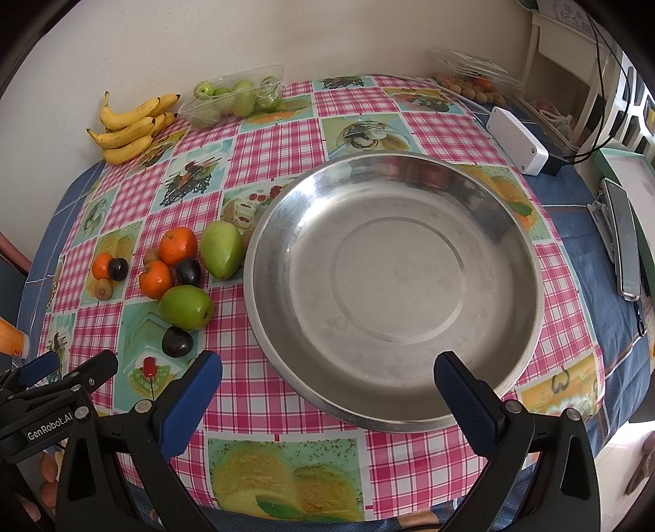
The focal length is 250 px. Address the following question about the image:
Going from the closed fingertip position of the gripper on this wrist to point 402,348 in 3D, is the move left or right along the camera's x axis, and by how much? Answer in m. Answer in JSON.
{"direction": "right", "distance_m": 0.054}

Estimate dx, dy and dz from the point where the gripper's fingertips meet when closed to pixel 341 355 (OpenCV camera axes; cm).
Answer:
(1.0, 1.6, 4.4)

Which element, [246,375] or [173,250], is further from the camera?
[173,250]

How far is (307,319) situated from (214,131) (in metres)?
0.356

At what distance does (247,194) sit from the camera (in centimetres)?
25.2

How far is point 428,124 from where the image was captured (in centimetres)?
28.4

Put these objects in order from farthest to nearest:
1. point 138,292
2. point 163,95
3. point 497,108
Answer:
point 163,95 → point 497,108 → point 138,292

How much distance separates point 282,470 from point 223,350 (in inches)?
4.07

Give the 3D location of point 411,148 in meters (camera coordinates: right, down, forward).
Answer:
(0.103, -0.161, 0.263)

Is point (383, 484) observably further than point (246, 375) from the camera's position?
No

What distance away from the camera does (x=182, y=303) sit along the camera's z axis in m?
0.172

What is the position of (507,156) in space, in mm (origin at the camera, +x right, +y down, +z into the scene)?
(256, -176, 252)

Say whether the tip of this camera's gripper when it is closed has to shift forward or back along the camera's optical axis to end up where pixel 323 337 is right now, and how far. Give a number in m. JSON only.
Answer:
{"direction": "forward", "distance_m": 0.051}

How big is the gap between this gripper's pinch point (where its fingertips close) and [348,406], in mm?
38

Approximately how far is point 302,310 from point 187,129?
1.459 ft

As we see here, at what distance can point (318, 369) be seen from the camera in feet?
0.530

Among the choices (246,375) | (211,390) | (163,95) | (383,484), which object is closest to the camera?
(211,390)

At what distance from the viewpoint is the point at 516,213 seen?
209 mm

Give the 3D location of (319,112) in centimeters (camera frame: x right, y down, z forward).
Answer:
(-1.0, -25.2, 31.3)

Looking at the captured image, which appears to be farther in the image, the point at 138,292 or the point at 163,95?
the point at 163,95

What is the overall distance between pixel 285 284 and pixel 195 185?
206 mm

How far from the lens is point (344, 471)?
0.133m

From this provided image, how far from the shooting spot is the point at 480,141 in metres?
0.266

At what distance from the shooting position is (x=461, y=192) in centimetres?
20.3

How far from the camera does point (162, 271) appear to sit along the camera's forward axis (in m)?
0.195

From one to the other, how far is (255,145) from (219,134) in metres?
0.094

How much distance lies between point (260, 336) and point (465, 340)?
148mm
